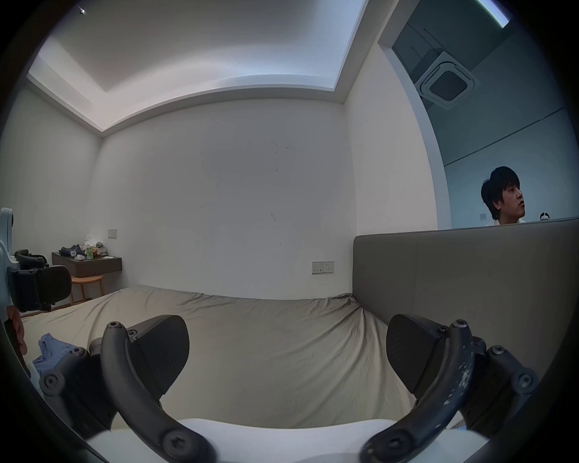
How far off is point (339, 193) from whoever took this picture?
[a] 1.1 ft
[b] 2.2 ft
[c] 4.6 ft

c

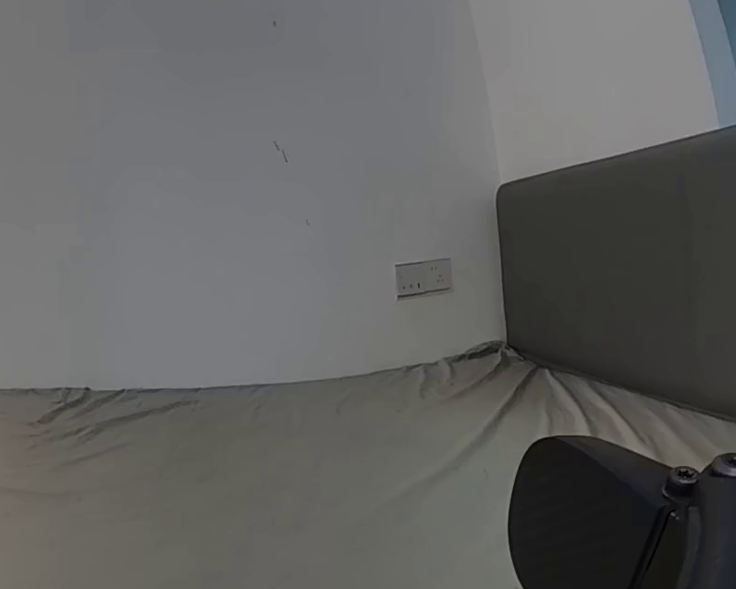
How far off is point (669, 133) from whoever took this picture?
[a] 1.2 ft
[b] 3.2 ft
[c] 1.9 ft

b

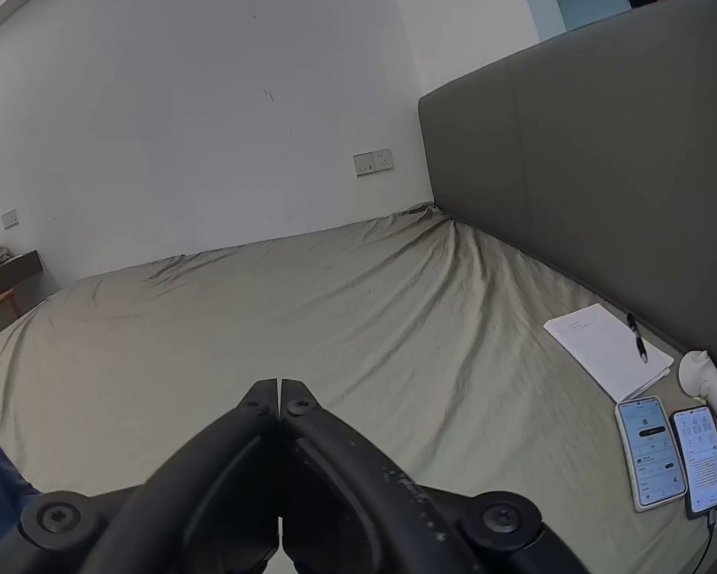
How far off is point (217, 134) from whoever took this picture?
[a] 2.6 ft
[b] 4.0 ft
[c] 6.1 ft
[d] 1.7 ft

b

